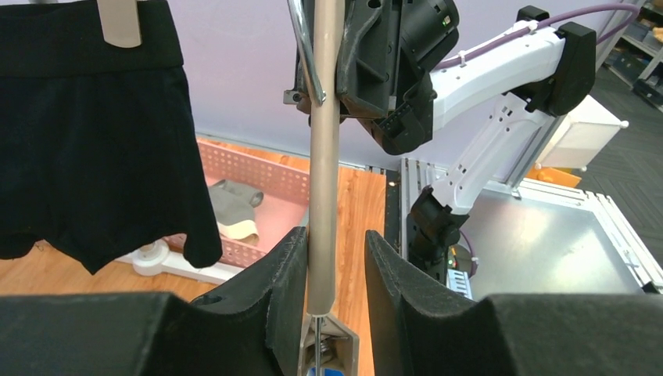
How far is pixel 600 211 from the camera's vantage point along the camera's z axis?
85.7 centimetres

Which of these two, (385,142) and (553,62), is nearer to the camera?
(385,142)

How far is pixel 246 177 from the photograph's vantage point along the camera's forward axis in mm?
709

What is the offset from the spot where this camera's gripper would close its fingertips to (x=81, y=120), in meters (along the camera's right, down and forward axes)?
(-0.181, -0.069, 0.087)

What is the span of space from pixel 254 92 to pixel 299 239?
78.6 centimetres

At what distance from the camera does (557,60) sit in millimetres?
389

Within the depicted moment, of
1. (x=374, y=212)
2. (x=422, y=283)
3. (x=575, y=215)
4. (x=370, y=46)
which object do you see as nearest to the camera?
(x=422, y=283)

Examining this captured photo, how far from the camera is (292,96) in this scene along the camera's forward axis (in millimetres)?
232

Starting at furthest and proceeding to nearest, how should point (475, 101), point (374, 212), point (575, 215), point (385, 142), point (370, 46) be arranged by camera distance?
1. point (575, 215)
2. point (374, 212)
3. point (475, 101)
4. point (385, 142)
5. point (370, 46)

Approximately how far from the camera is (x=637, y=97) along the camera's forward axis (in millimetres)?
4071

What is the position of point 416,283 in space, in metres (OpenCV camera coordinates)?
(0.020, 0.023, 0.085)

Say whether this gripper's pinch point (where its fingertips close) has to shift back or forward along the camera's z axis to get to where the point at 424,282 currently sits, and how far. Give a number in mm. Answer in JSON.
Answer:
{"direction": "back", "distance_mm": 63}

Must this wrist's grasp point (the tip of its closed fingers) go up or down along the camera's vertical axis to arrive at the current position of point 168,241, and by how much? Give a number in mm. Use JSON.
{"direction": "down", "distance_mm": 67}

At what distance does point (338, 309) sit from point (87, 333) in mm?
553

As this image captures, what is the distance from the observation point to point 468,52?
0.376 metres

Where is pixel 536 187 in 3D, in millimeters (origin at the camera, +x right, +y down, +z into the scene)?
(531, -10, 893)

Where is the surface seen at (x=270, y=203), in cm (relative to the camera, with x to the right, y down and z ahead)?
(-14.0, 2.4, 70.3)

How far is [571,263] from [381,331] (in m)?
0.806

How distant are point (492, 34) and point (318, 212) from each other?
705mm

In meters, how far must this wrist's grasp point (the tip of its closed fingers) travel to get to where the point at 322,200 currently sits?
0.018

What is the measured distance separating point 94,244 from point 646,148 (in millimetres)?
4127

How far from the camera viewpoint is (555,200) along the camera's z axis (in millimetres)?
865

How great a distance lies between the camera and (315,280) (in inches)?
5.50

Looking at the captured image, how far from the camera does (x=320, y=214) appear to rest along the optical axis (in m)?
0.141

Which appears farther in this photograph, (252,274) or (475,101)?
(475,101)

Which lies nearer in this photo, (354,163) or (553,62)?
(553,62)

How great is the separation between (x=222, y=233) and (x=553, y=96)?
0.525m
